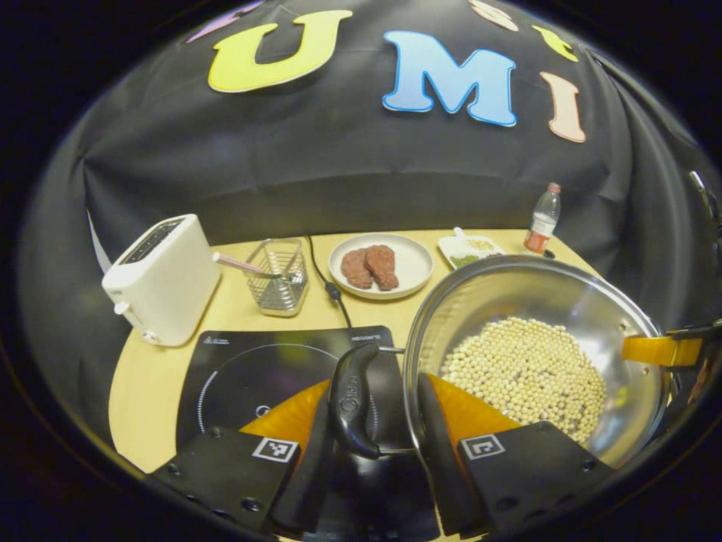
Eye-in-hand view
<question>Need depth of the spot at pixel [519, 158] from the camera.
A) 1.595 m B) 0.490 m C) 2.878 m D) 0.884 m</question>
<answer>B</answer>
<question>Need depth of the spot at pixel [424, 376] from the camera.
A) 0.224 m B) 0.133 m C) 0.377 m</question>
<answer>B</answer>
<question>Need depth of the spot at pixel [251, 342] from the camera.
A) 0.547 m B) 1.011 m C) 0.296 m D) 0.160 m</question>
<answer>C</answer>
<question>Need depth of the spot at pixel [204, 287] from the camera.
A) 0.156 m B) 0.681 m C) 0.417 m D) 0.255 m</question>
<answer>C</answer>
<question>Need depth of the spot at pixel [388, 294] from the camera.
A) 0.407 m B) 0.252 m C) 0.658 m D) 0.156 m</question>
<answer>A</answer>
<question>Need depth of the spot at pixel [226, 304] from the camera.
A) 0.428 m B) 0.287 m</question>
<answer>A</answer>
